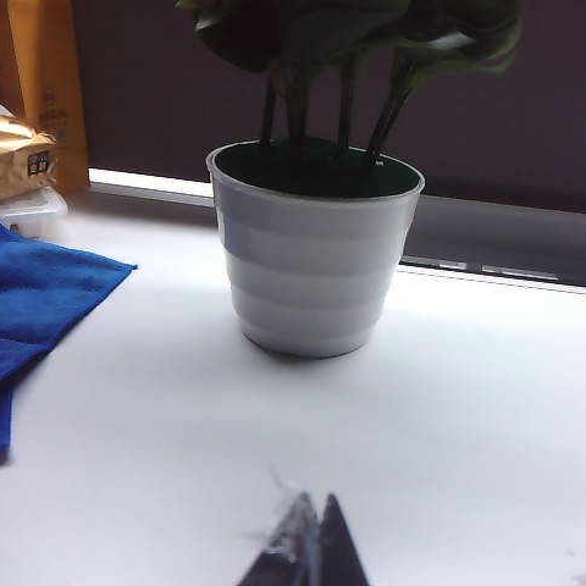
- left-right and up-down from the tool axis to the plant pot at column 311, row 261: 3.1 centimetres left; 8.0 centimetres down
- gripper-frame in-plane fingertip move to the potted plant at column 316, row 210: 2.6 centimetres left; 4.2 centimetres down
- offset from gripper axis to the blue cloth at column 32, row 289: 26.8 centimetres left; 13.7 centimetres down
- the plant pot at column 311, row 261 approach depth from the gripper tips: 26.7 centimetres
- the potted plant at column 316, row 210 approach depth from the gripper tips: 26.2 centimetres
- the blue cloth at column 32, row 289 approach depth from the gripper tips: 33.2 centimetres
